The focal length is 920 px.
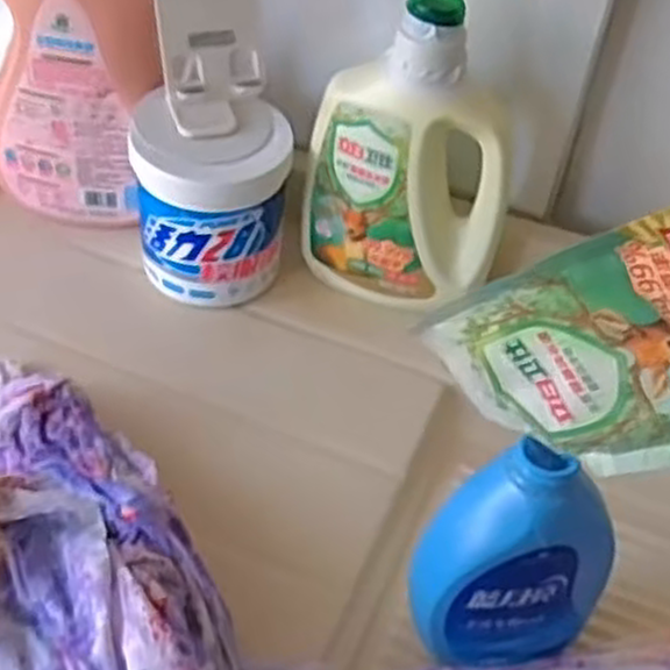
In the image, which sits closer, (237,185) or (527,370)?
(527,370)

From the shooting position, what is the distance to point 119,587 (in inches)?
16.90

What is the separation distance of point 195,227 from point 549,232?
0.908 feet

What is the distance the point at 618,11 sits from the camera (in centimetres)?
62.8

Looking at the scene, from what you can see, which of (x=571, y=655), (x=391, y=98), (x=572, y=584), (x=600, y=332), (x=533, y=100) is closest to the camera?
(x=600, y=332)

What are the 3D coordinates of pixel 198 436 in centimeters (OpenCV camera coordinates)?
(-9.5, 7.1, 63.6)

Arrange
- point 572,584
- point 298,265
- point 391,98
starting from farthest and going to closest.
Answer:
point 298,265, point 391,98, point 572,584

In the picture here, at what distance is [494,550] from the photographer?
17.54 inches

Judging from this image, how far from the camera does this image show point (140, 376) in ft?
2.171

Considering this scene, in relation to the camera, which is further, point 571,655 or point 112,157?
point 112,157

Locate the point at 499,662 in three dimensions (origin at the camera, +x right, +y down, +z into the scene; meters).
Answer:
(0.090, 0.180, 0.499)

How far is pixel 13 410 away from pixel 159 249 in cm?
17.3

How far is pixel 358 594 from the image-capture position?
1.793ft

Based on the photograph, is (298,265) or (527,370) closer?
(527,370)

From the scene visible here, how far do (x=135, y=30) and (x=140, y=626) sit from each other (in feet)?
1.400

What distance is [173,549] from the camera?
46.5 cm

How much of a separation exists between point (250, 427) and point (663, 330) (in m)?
0.358

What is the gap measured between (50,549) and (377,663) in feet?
0.643

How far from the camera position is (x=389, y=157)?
62.5cm

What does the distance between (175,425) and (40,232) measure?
21.9 cm

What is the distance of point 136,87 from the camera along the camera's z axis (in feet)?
2.183

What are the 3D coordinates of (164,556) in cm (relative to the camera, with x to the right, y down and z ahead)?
(-8.6, 11.2, 46.1)

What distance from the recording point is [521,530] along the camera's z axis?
43.4cm
